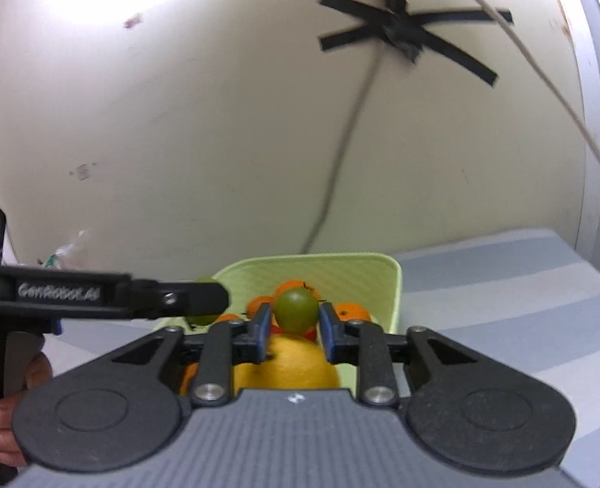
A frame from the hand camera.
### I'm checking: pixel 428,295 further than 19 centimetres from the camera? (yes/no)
Yes.

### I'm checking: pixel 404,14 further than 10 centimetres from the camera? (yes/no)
Yes.

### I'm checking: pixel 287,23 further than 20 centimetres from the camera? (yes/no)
Yes.

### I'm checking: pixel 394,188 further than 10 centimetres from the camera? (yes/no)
Yes.

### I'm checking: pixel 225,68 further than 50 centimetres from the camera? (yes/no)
No.

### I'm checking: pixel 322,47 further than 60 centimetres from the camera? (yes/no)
No.

